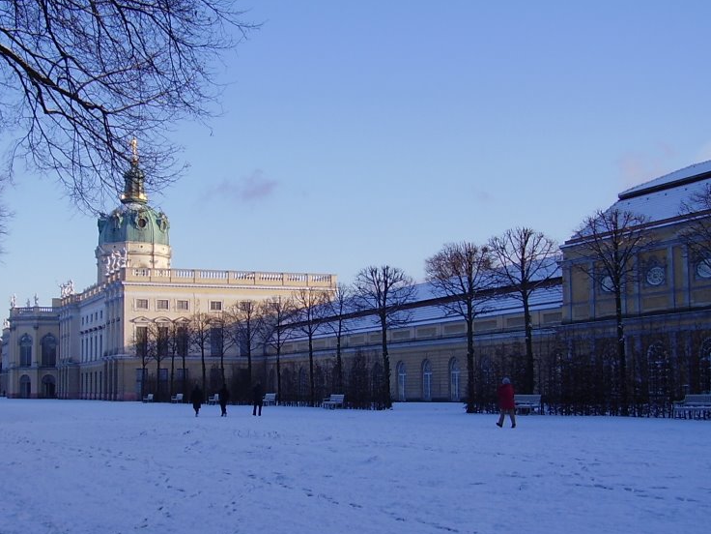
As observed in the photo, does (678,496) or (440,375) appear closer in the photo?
(678,496)

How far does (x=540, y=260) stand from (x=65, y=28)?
5398 cm

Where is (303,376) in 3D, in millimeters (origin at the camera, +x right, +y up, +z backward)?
(-3247, -6891, -58596)

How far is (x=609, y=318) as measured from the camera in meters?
47.0

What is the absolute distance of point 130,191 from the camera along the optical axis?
33.5 ft

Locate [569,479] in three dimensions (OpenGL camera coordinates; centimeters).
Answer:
(301, -299, -1328)

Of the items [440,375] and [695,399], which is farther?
[440,375]

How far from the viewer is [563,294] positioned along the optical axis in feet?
170

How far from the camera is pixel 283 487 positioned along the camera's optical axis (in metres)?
13.4

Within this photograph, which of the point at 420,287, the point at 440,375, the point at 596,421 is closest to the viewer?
the point at 596,421

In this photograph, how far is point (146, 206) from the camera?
40.4ft

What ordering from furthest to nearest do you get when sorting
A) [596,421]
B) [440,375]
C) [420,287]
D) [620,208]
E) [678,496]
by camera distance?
1. [420,287]
2. [440,375]
3. [620,208]
4. [596,421]
5. [678,496]

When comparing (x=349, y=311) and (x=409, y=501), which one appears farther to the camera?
(x=349, y=311)

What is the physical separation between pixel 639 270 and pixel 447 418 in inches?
668

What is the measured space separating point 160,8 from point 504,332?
4921 centimetres

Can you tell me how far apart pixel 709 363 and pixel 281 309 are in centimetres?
4448

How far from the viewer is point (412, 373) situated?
6423 cm

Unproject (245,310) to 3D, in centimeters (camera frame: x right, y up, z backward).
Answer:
(-851, -334, -7229)

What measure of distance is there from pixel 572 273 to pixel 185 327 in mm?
37361

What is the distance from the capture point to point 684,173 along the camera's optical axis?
152 feet

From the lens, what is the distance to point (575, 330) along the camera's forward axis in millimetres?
48739

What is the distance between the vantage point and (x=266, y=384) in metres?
75.4

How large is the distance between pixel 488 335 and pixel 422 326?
6.88 m
